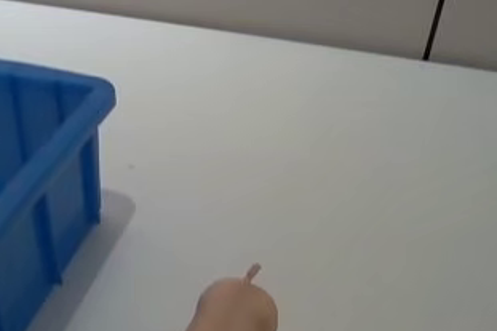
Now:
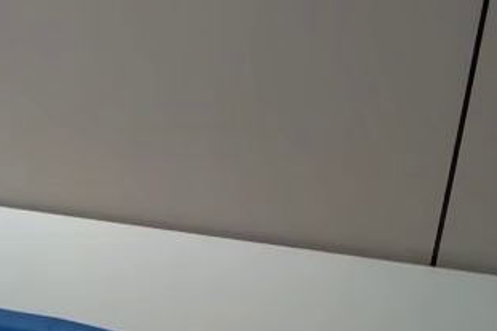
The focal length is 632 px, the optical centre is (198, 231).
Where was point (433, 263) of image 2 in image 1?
[426, 56]
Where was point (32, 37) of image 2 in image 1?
out of view
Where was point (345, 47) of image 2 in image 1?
out of view
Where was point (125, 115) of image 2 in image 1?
out of view
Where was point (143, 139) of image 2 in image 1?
out of view
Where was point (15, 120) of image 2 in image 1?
out of view
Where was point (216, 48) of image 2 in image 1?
out of view
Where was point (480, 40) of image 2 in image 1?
out of view
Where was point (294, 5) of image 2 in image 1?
out of view
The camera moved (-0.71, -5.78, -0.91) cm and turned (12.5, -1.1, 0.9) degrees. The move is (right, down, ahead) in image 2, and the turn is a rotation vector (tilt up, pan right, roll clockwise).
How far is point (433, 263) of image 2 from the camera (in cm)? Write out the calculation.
Match in image 1: (426, 56)
Lens distortion: small
Without the rotation = (426, 56) rotated by (-12.5, 1.1, -0.9) degrees = (430, 194)
Shift in y = 194 - 263 = -69 px
Pixels from centre = 194 - 231 = -37 px
Depth = (focal length × move down - pixels from centre × move ahead) / shift = (632 × (-5.78) - (-37) × (-0.91)) / (-69) = (-3652.96 - 33.67) / (-69) = -3686.63 / (-69) = 53.4 cm
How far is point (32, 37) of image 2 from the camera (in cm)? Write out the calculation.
Match in image 1: out of view, so can't triangulate
Estimated depth ≈ 52.8 cm
